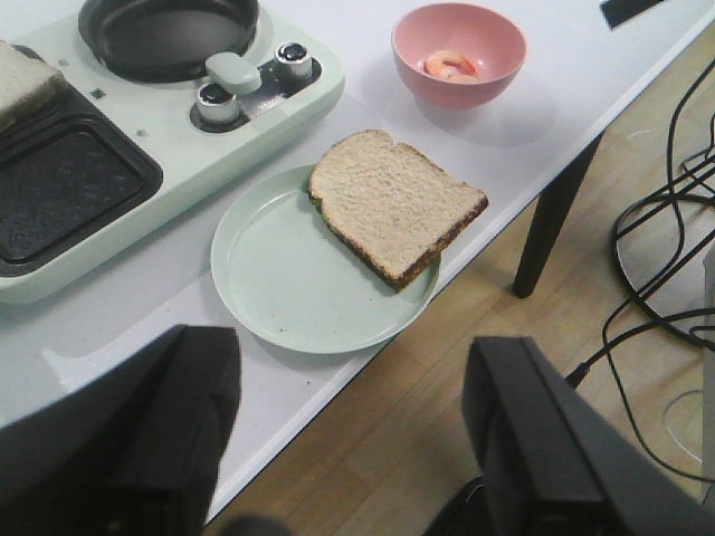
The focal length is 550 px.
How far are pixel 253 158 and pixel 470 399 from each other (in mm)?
398

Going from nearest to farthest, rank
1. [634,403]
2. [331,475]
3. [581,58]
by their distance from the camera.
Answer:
[581,58]
[331,475]
[634,403]

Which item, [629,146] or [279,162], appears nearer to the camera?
[279,162]

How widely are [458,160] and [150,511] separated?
1.627ft

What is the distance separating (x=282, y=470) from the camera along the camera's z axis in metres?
1.10

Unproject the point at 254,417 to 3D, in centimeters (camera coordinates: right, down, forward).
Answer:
(-7.2, 12.1, 38.1)

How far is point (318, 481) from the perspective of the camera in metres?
1.09

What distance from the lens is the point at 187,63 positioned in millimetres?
483

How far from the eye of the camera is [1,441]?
0.07 m

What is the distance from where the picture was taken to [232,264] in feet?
1.47

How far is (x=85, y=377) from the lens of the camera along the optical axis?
1.294ft

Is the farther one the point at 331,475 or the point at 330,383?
the point at 331,475

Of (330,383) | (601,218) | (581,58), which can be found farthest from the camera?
(601,218)

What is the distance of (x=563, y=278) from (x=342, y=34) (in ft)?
3.18

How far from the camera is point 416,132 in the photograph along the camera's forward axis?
21.96 inches

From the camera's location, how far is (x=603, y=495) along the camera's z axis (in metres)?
0.07

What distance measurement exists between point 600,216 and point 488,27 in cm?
107.0

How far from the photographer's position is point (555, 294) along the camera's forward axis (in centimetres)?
135.6

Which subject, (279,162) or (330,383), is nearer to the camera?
(330,383)

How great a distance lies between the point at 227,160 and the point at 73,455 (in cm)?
39.9

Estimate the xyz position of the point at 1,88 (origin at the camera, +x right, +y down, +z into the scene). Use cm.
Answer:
(-29.2, -12.6, 45.1)

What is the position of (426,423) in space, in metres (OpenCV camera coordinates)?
(0.143, 0.382, 1.161)

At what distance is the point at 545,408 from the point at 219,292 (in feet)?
1.15
